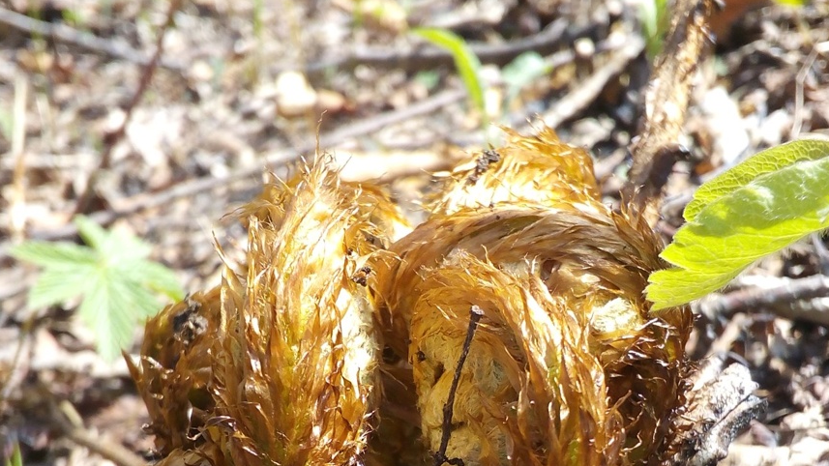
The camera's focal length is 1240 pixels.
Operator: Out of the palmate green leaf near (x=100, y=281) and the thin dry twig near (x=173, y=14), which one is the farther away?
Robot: The thin dry twig.
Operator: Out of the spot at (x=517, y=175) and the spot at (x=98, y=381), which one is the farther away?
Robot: The spot at (x=98, y=381).
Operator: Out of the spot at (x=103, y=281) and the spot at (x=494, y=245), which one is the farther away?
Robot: The spot at (x=103, y=281).
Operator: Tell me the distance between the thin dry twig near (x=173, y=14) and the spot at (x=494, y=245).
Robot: 23.4 cm.
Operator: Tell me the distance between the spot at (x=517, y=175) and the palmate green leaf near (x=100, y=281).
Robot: 15.2 cm.
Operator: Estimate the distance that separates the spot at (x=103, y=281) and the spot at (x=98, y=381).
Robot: 4.9 cm.
